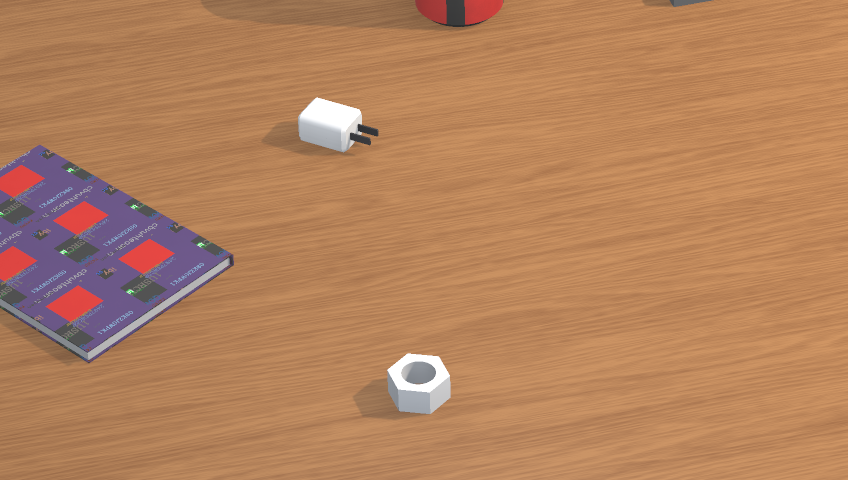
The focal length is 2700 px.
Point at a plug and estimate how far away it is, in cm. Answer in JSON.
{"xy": [333, 125], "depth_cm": 210.5}
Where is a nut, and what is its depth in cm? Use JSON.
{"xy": [415, 392], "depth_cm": 186.5}
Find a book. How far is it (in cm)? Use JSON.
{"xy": [91, 255], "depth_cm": 200.7}
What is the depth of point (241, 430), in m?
1.87
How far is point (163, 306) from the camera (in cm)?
196.9
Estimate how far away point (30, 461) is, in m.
1.85
